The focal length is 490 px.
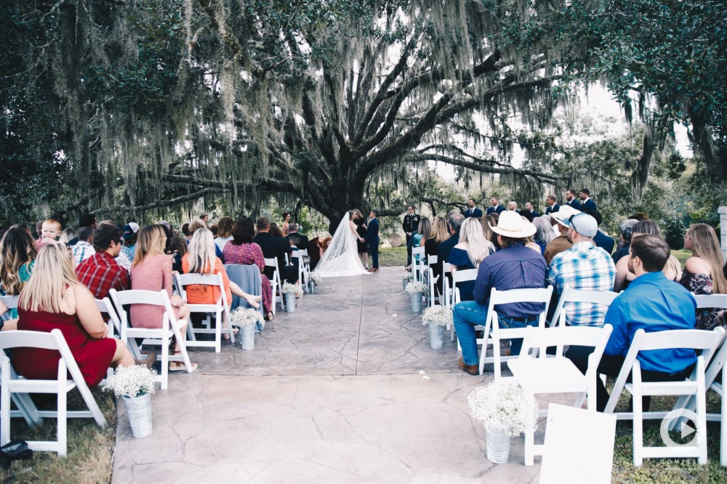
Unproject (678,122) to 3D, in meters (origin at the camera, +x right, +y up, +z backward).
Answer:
(3.31, 1.25, -5.16)

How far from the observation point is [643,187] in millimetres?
12492

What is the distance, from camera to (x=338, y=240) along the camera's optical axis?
11.1 meters

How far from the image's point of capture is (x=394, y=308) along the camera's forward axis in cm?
694

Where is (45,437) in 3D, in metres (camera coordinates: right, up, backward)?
(-2.09, -1.28, -3.23)

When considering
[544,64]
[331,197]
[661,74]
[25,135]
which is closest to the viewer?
[661,74]

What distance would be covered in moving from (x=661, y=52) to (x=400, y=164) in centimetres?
789

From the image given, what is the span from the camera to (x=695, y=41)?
5047 mm

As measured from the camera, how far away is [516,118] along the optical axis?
12133 mm

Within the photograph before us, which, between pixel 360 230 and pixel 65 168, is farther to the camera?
pixel 360 230

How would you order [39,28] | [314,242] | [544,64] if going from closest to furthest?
[39,28] → [544,64] → [314,242]

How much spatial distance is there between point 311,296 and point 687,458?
6092 mm

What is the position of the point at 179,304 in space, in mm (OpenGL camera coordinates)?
(-1609, -549, -4297)

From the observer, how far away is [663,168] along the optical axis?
14969 millimetres

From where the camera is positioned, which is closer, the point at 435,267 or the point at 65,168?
the point at 435,267

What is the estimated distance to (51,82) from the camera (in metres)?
7.12

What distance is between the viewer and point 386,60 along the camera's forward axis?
1145 centimetres

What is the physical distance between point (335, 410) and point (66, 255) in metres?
2.07

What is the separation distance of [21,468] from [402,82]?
399 inches

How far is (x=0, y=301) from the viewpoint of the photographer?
11.0 feet

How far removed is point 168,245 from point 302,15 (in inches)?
127

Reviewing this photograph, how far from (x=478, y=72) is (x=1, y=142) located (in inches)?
317
